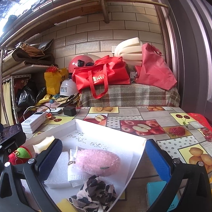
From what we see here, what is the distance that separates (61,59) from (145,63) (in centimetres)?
91.4

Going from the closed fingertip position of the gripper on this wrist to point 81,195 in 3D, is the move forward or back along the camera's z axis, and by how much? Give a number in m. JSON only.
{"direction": "back", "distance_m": 0.034}

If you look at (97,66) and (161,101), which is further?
(97,66)

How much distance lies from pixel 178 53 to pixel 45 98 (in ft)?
4.009

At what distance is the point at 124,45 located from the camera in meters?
0.664

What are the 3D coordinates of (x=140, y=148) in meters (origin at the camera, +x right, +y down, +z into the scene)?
(0.084, 0.101, 0.219)

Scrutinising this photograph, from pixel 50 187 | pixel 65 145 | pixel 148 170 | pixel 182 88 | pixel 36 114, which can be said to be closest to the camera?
pixel 50 187

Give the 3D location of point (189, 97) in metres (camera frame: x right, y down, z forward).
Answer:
(0.640, -0.077, 0.576)

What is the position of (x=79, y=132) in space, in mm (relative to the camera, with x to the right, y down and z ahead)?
(-91, 91, 327)

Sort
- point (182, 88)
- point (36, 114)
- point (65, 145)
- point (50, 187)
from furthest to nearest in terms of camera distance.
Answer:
point (182, 88) → point (36, 114) → point (65, 145) → point (50, 187)

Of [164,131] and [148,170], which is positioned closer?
[148,170]

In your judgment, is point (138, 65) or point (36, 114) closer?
point (36, 114)

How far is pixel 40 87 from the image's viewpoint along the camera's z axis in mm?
998

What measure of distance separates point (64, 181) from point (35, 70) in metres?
1.066

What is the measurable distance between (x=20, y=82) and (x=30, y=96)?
28.1 cm

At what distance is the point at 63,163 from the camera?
168 mm

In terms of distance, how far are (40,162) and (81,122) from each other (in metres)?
0.273

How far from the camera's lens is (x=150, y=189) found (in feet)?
0.339

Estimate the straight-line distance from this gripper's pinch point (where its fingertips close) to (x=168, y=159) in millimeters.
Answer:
84

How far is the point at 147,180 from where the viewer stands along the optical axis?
0.144 m

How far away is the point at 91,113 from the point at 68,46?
92.4 centimetres

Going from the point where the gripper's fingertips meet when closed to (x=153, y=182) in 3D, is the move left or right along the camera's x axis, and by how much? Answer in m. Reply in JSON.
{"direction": "right", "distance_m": 0.081}

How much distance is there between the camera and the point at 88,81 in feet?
2.191

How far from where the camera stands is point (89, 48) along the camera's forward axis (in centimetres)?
94.1

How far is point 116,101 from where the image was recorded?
2.306ft

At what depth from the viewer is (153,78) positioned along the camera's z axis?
1.980 ft

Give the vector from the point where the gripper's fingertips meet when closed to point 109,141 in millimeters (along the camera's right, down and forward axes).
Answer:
(10, 56, 141)
